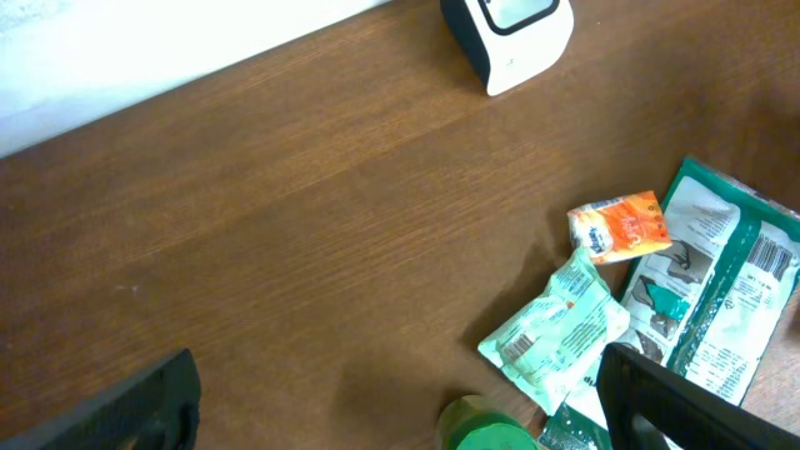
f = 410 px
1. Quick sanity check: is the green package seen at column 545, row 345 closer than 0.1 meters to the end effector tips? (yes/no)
No
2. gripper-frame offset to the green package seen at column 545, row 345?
Right by 0.121 meters, down by 0.167 meters, forward by 0.191 meters
